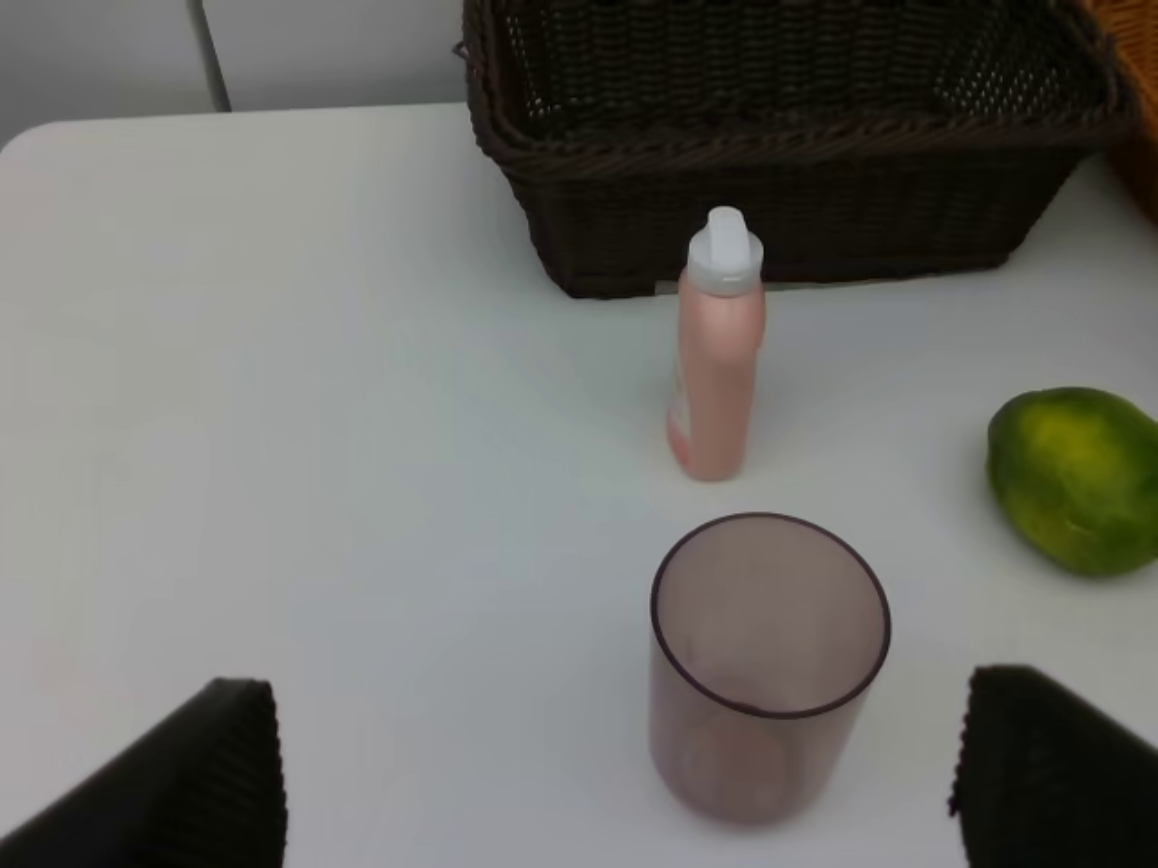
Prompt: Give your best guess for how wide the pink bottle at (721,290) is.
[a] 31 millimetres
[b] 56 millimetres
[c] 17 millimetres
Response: [a] 31 millimetres

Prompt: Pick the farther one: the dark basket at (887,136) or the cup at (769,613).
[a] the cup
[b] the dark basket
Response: [b] the dark basket

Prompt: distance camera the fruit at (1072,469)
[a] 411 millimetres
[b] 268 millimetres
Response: [a] 411 millimetres

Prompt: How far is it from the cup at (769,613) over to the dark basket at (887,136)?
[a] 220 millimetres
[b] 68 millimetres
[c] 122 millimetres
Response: [a] 220 millimetres

